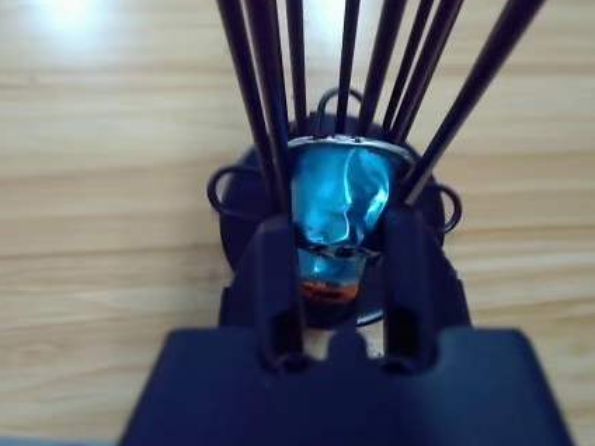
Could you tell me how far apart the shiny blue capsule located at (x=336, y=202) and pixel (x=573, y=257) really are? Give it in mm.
174
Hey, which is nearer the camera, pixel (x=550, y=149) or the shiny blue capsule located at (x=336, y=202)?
shiny blue capsule located at (x=336, y=202)
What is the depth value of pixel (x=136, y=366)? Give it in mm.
191
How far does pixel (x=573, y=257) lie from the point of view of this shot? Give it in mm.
207
